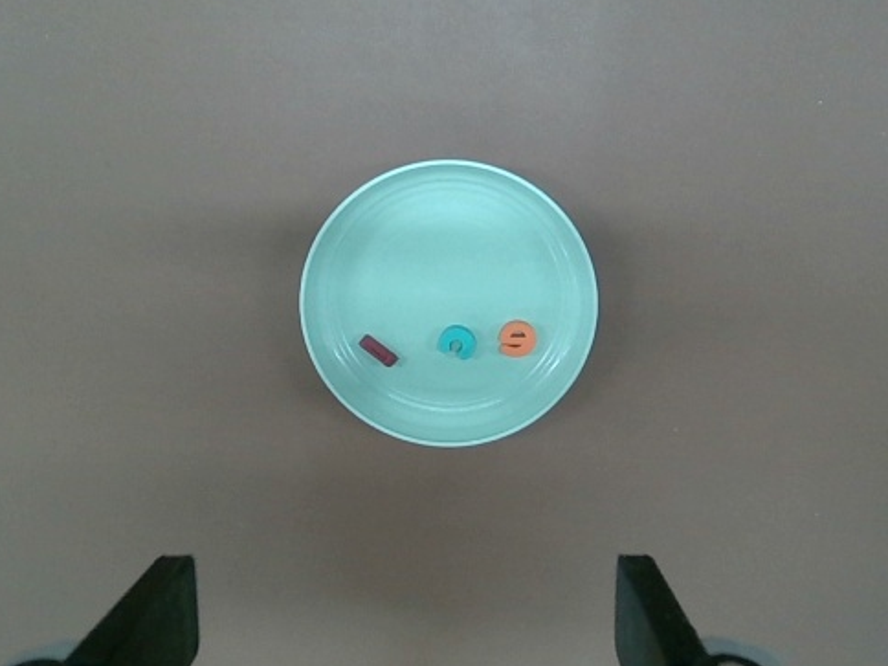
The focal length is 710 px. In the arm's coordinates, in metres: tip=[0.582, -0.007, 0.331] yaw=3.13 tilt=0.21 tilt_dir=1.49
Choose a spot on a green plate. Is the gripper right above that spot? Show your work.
Green plate: pixel (444, 243)
Going straight down, the gripper lands at: (444, 250)
Offset right in the image ≈ 0.001 m
Offset up in the image ≈ 0.006 m
Image right, in the arm's axes = (cos(yaw), sin(yaw)) = (cos(3.13), sin(3.13)) = (-1.000, 0.012)
Image up, in the arm's axes = (-sin(yaw), cos(yaw)) = (-0.012, -1.000)
Move = offset right * image right + offset up * image up = 0.001 * (-1.000, 0.012) + 0.006 * (-0.012, -1.000) = (-0.001, -0.006) m
Goal = tip + move = (0.582, -0.007) + (-0.001, -0.006) = (0.581, -0.013) m
Distance to move = sqrt((-0.001)^2 + (-0.006)^2) = 0.006 m
Lined up (within 0.02 m)? 0.006 < 0.02, so yes
